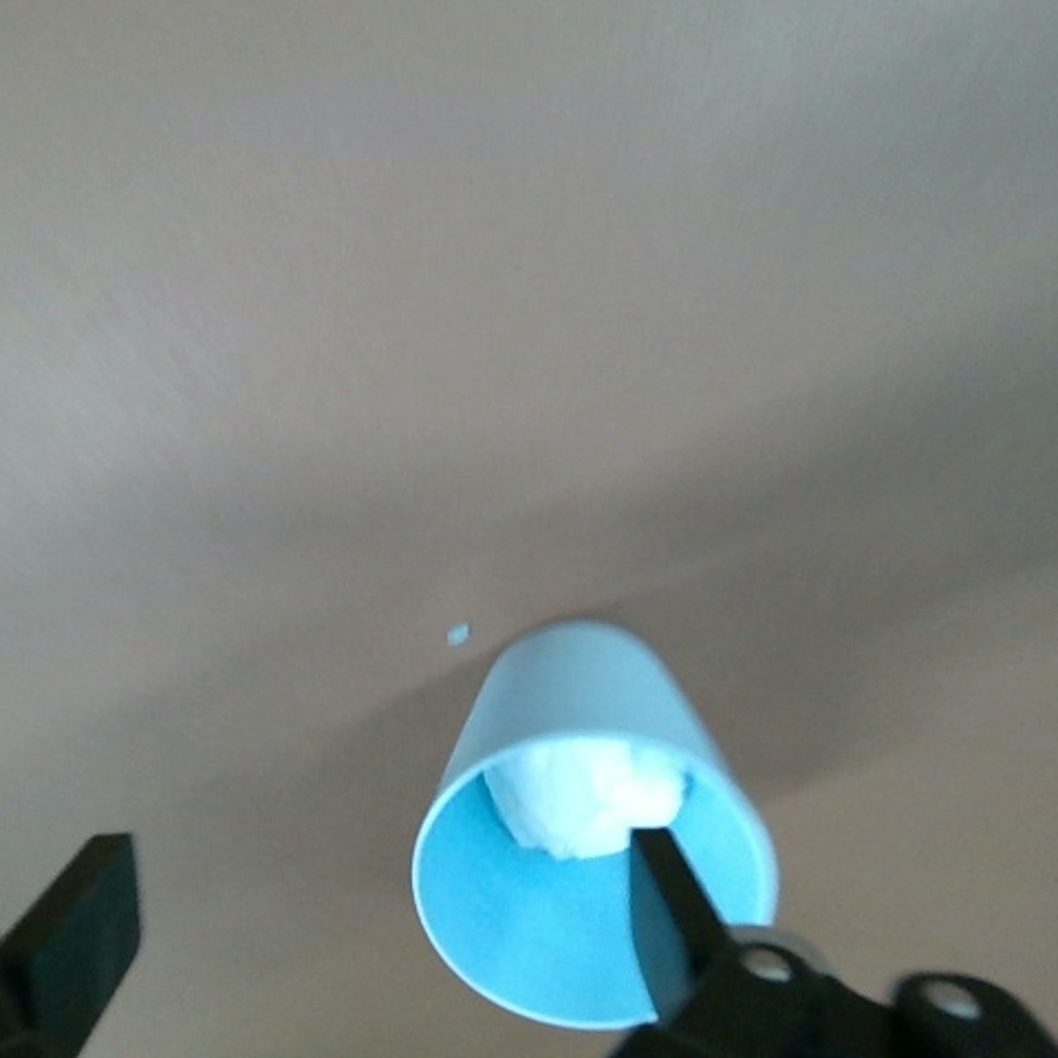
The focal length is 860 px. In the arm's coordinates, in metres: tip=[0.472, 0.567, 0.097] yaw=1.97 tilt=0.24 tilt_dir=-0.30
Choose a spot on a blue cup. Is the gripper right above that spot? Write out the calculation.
Blue cup: pixel (596, 869)
Where the gripper would land: (453, 641)
Gap right in the picture ≈ 0.043 m
Gap up in the picture ≈ -0.045 m
Picture right, in the arm's axes = (cos(yaw), sin(yaw)) = (cos(1.97), sin(1.97)) = (-0.389, 0.921)
Picture up, in the arm's axes = (-sin(yaw), cos(yaw)) = (-0.921, -0.389)
Move = gap right × picture right + gap up × picture up = 0.043 × (-0.389, 0.921) + (-0.045) × (-0.921, -0.389) = (0.025, 0.057) m
Goal = tip + move = (0.472, 0.567) + (0.025, 0.057) = (0.497, 0.624) m
Length of the move = √(0.025² + 0.057²) = 0.062 m
Lined up (within 0.02 m)? 0.062 ≥ 0.02, so no
